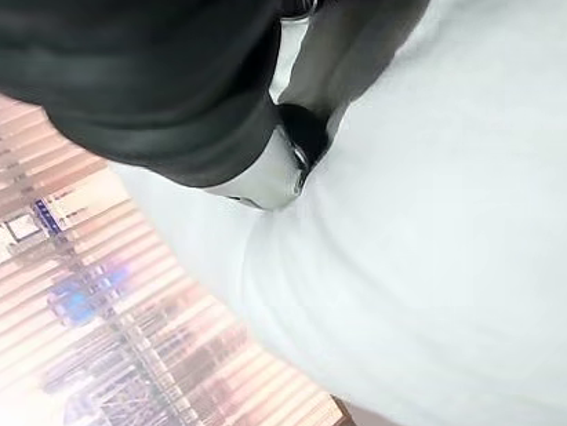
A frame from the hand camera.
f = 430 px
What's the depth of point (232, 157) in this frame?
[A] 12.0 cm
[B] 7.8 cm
B
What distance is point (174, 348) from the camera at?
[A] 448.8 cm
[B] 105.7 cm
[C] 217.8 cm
B
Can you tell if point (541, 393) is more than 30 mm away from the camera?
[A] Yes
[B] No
A
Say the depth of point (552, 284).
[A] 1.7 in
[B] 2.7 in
B
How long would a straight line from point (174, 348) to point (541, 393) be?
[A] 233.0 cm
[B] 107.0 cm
B
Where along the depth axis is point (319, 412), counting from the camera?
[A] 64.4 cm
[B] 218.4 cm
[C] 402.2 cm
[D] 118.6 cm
D
